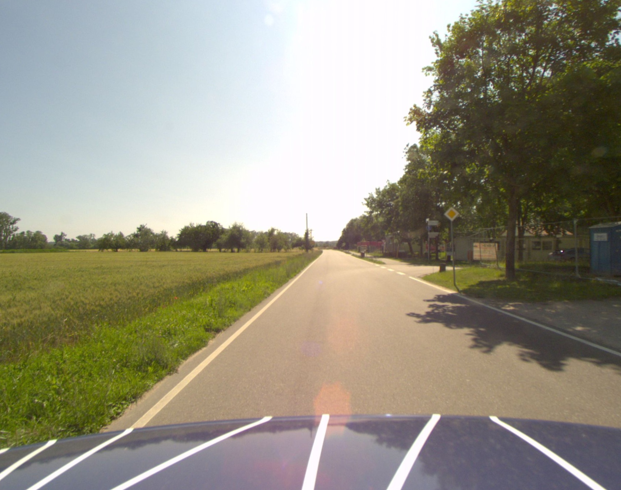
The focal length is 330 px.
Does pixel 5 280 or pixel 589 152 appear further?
pixel 5 280

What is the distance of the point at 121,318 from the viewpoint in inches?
275

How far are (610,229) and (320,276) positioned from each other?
1316 cm

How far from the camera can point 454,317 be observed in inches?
296

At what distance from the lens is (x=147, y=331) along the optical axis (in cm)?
586

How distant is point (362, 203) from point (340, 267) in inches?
1283

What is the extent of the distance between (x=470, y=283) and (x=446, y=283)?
95 centimetres

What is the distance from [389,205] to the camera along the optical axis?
51.5 m

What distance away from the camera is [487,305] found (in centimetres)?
885

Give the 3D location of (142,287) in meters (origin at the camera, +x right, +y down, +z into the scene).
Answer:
(-4.69, 1.21, 9.49)

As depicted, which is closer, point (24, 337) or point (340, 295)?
point (24, 337)

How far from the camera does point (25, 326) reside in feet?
17.4

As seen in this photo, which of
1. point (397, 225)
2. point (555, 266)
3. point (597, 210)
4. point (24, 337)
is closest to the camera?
point (24, 337)

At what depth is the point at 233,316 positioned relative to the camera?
7.92m

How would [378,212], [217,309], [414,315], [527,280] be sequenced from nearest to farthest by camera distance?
[217,309], [414,315], [527,280], [378,212]

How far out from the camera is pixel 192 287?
1076 centimetres

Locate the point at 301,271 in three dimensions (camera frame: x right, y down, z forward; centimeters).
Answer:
(-52, 182, 2218)

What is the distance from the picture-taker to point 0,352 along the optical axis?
4550 millimetres

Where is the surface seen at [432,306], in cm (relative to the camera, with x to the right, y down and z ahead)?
(340, 169, 884)

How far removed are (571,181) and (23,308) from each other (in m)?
14.1

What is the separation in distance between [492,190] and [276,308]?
26.6 feet

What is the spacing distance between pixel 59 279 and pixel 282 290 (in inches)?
323

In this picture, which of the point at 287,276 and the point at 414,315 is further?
the point at 287,276
